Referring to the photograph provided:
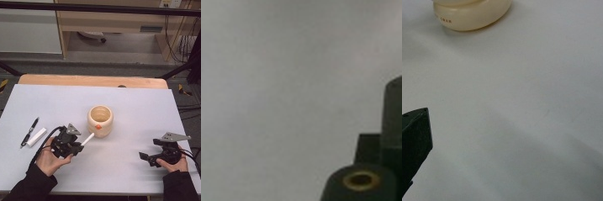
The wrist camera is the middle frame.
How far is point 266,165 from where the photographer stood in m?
0.16

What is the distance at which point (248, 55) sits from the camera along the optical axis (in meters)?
0.18

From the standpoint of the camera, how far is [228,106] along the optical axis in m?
0.17

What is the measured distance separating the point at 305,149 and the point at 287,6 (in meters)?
0.06

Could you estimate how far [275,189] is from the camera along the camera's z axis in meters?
0.16

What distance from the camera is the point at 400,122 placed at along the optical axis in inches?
3.03

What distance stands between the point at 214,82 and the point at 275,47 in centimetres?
2.6

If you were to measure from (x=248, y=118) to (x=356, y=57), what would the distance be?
0.150ft

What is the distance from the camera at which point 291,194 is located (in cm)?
15.9

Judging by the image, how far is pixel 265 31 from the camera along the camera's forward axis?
0.18 m

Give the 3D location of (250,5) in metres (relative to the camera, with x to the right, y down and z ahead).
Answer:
(-0.019, -0.038, 0.183)

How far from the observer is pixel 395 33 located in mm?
170

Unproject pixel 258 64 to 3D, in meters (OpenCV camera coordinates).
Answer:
(-0.015, -0.014, 0.175)

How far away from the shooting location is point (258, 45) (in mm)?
177

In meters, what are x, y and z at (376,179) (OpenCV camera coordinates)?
(0.011, 0.012, 0.066)
